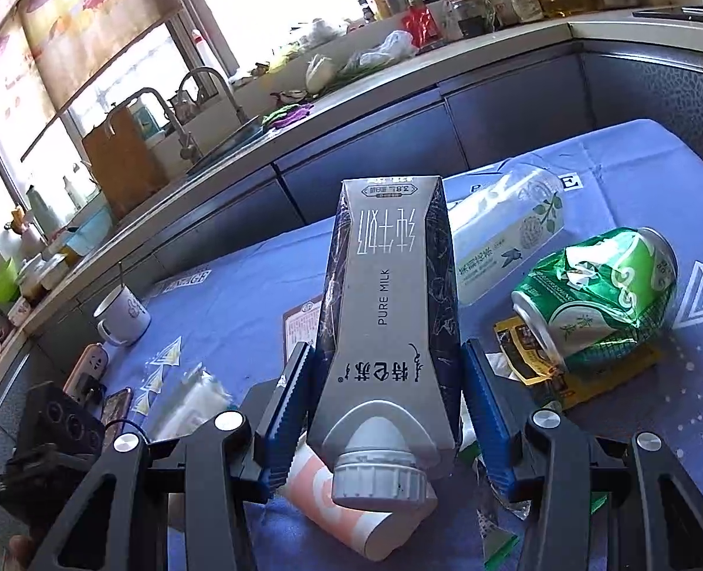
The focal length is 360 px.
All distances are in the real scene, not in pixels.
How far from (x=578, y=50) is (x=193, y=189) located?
0.952 meters

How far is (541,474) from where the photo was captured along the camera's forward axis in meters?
0.061

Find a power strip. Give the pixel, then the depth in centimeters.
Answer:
(90, 367), 55.1 centimeters

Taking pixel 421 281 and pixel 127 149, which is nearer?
pixel 421 281

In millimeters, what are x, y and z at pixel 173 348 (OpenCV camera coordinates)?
(-266, 96, 487)

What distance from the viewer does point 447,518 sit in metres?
0.172

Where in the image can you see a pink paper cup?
(365, 514)

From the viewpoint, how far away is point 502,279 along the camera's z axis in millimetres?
281

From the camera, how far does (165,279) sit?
854 mm

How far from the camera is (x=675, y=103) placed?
39.2 cm

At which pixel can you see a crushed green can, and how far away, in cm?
(600,297), 16.2 cm

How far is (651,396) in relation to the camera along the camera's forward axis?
149 millimetres

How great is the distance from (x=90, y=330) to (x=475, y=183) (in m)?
1.141

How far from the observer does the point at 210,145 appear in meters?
1.140

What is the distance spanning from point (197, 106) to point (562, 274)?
133.8cm

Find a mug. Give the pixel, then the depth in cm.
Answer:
(119, 317), 56.5 cm

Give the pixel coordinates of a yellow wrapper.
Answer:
(588,379)

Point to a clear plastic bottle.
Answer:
(506,232)

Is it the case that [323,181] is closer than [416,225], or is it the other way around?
[416,225]

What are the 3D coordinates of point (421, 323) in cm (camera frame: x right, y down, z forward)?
(2.2, 1.2, 11.3)

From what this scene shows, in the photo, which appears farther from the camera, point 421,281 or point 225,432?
point 421,281

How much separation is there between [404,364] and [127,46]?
1.615m

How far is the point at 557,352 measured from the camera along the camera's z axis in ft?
0.541
